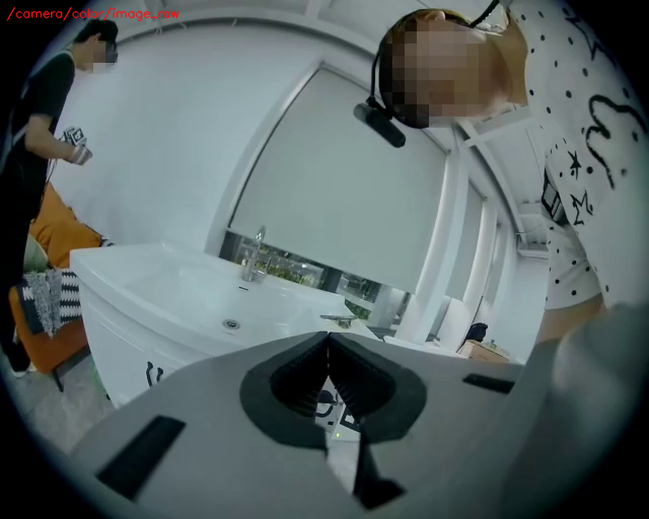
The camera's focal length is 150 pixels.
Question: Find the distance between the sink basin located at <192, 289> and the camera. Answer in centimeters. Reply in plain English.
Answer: Maybe 48.2 cm.

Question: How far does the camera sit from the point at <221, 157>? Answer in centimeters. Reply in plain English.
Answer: The depth is 58.2 cm.

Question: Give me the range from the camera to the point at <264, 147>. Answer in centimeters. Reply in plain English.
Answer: Depth: 77.9 cm.

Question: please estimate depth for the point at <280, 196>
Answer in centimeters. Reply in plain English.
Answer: Estimated at 84.7 cm.

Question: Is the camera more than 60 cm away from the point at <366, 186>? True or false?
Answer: true

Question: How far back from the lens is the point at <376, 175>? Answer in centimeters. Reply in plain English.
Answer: Its depth is about 99.9 cm.

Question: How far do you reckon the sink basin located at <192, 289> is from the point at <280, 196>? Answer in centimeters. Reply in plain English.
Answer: The distance is about 65.9 cm.

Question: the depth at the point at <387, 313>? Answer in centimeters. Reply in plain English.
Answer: Its depth is about 152.9 cm.

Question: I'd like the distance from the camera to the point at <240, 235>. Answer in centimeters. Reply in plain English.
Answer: The point at <240, 235> sits about 82.2 cm away.

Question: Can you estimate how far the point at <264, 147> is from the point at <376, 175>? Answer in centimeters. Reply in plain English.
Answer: Looks like 77.7 cm.

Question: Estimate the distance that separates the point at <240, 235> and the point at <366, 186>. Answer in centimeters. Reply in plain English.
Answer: 87.4 cm

